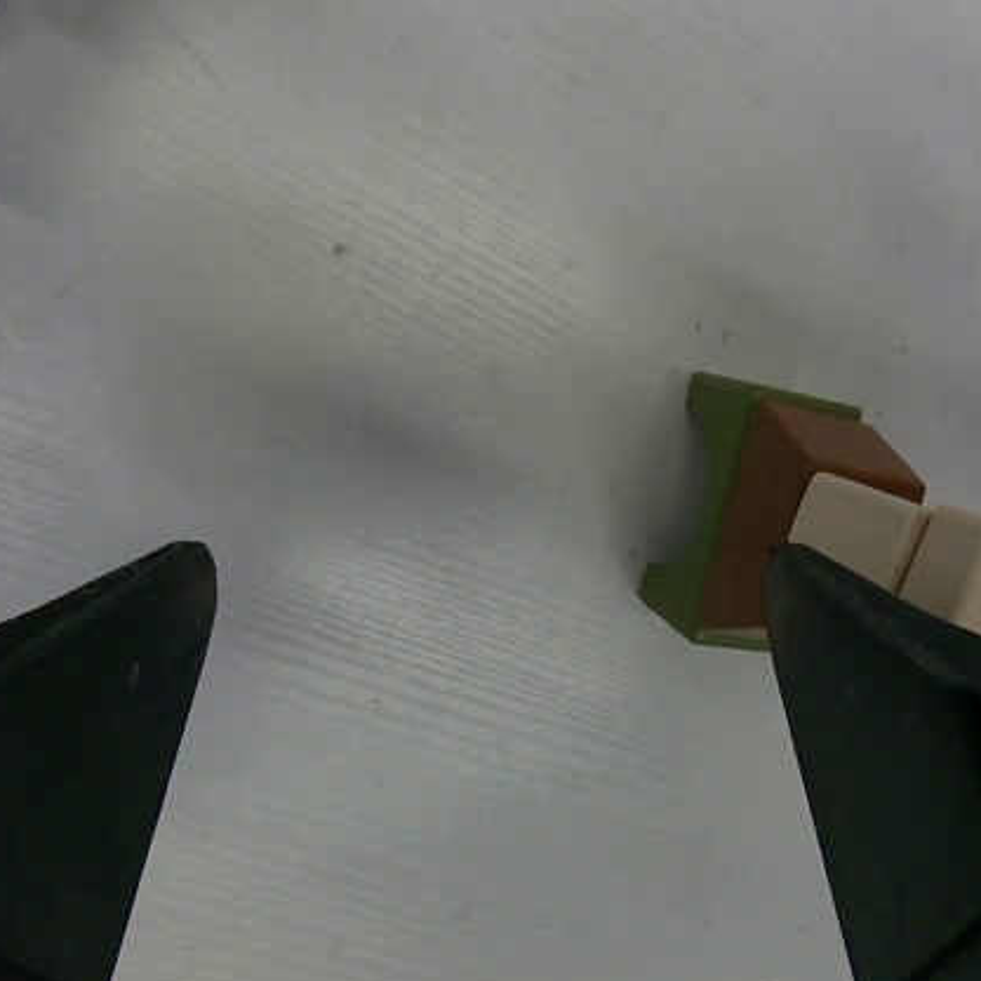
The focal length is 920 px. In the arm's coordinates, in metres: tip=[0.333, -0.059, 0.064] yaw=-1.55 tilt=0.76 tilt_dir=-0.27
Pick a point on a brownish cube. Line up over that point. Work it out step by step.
Brownish cube: pixel (793, 443)
Spot straight below the gripper: (412, 529)
Gap right in the picture ≈ 0.069 m
Gap up in the picture ≈ 0.024 m
Picture right, in the arm's axes = (cos(yaw), sin(yaw)) = (cos(-1.55), sin(-1.55)) = (0.021, -1.000)
Picture up, in the arm's axes = (-sin(yaw), cos(yaw)) = (1.000, 0.021)
Move = gap right * picture right + gap up * picture up = 0.069 * (0.021, -1.000) + 0.024 * (1.000, 0.021) = (0.025, -0.068) m
Goal = tip + move = (0.333, -0.059) + (0.025, -0.068) = (0.358, -0.127) m
Distance to move = sqrt(0.025^2 + (-0.068)^2) = 0.072 m
Lined up before the move (within 0.02 m)? 0.072 >= 0.02, so no
